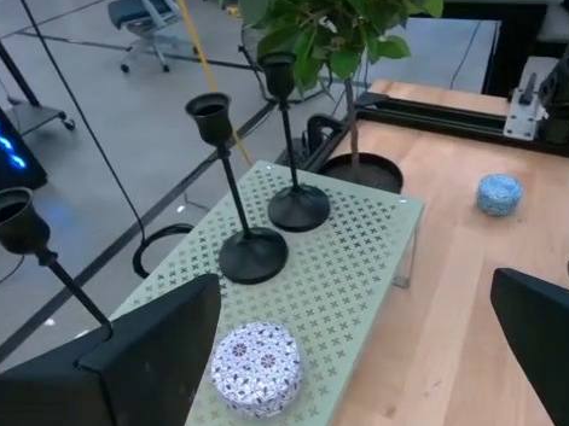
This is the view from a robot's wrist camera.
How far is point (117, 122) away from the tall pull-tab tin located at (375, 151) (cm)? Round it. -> Not in frame.
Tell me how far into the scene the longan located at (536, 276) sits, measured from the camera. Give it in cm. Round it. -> No longan in view.
What's the distance from my viewpoint to the white patterned tin located at (255, 363) (cm)? Round it. -> 27 centimetres.
